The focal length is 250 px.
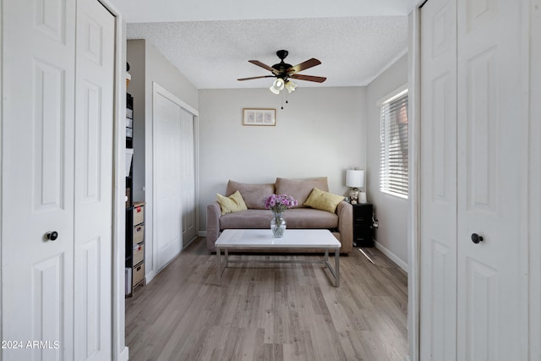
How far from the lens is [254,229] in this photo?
11.2ft

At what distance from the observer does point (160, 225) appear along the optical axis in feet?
10.2

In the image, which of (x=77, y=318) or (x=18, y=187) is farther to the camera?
(x=77, y=318)

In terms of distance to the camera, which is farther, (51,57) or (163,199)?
(163,199)

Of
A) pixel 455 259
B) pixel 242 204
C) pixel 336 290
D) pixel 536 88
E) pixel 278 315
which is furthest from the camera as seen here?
pixel 242 204

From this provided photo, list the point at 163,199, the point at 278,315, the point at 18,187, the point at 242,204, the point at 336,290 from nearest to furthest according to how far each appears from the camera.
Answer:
the point at 18,187 < the point at 278,315 < the point at 336,290 < the point at 163,199 < the point at 242,204

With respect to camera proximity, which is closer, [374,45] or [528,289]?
[528,289]

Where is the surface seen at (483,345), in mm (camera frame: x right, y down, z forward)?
(848, 657, 1013)

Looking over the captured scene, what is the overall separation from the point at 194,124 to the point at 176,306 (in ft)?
10.1

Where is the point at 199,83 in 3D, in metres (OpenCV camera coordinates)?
(-1.18, -1.61, 4.21)

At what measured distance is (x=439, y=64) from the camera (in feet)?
4.10

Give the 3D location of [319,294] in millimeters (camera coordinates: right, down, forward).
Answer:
(487, 1124, 2502)

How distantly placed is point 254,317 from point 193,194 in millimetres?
2743

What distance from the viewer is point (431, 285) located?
133 cm

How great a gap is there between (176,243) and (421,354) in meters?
3.09

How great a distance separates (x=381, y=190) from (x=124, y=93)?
349 cm

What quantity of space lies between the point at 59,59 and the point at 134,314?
1.99 metres

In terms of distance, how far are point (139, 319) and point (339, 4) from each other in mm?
2692

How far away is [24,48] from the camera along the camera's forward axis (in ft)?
3.16

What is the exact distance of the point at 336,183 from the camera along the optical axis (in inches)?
177

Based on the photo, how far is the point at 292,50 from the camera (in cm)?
302

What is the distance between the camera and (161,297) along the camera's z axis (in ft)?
8.10

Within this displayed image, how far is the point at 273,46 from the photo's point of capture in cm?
292
